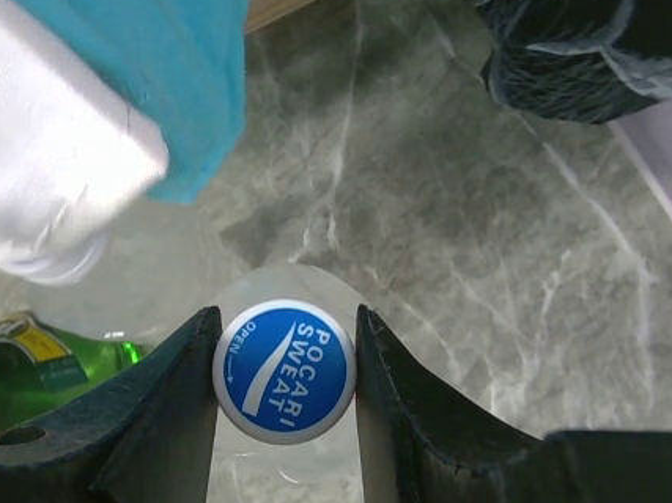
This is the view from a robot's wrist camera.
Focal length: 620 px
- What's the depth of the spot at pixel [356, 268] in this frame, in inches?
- 14.5 in.
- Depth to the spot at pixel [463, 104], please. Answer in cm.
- 38.5 cm.
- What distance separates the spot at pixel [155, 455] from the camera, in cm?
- 8.4 cm.
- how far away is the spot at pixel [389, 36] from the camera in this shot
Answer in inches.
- 15.5 in.
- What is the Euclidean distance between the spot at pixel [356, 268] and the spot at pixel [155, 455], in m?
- 0.289 m.
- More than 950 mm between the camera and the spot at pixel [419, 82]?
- No.
